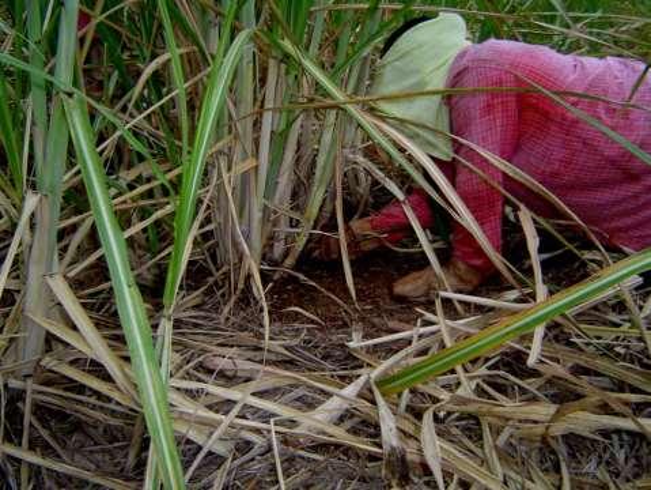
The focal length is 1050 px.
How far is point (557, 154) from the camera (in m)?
2.441
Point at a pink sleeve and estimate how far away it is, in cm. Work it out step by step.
Location: (491, 136)
Endpoints: (477, 267), (485, 68)
Apparent size = √((485 − 477)² + (267 − 68)²) = 199 px
True size ≈ 45.9 cm
Distance from the camera = focal length × true size ÷ apparent size = 1050 × 45.9 ÷ 199 = 242.2 cm
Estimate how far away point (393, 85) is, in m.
2.556
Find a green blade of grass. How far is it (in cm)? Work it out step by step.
Location: (199, 158)
Endpoints: (166, 305), (242, 33)
Apparent size = √((242 − 166)² + (305 − 33)²) = 282 px
True size ≈ 47.7 cm
Distance from the camera = focal length × true size ÷ apparent size = 1050 × 47.7 ÷ 282 = 177.6 cm
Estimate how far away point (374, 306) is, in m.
2.403
